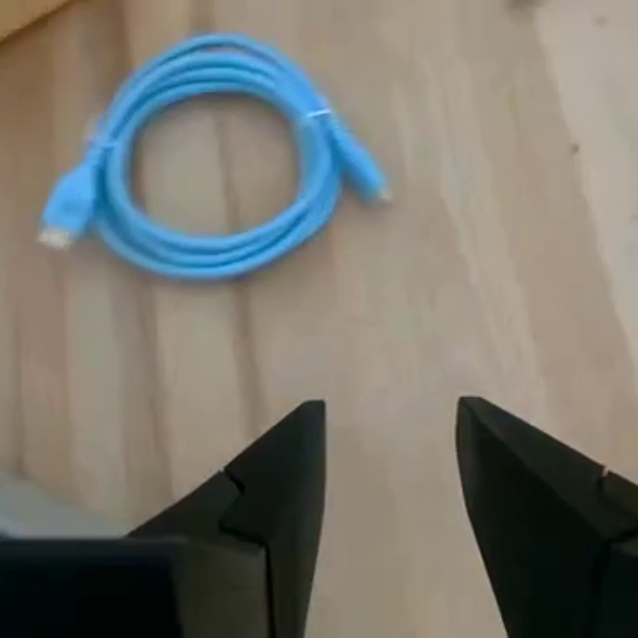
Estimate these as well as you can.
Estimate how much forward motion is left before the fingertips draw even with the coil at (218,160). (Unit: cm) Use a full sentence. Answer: Measured along the approach axis, the fingertips are short of the coil at (218,160) by 22.3 cm.
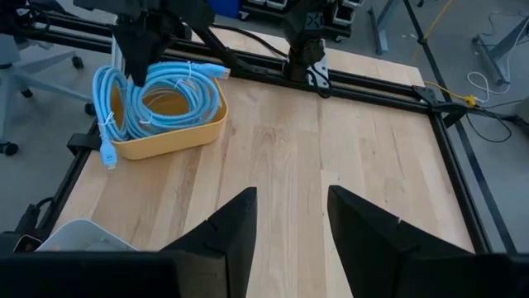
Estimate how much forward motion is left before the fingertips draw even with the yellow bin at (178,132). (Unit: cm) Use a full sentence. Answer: Measured along the approach axis, the fingertips are short of the yellow bin at (178,132) by 32.4 cm.
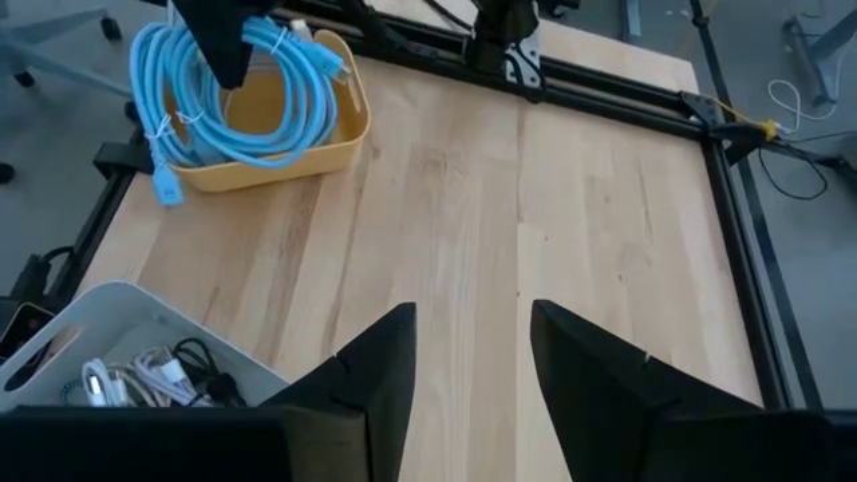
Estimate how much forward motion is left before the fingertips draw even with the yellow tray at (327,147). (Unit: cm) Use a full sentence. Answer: Measured along the approach axis, the fingertips are short of the yellow tray at (327,147) by 35.5 cm.
